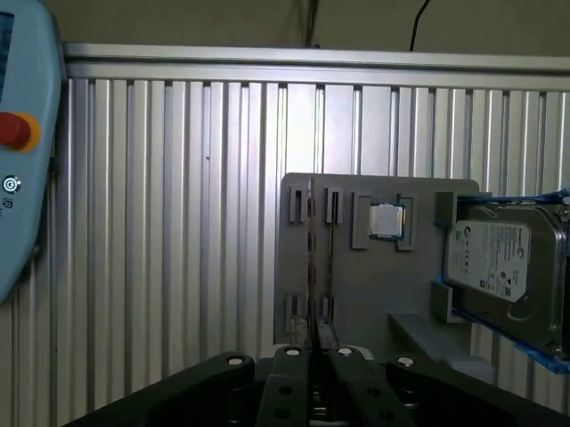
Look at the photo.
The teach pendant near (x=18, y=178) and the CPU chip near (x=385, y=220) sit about 35.4 cm from each other.
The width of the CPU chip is 3.2 cm.
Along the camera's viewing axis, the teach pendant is 32.5 cm out.
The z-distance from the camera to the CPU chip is 35.4 cm.
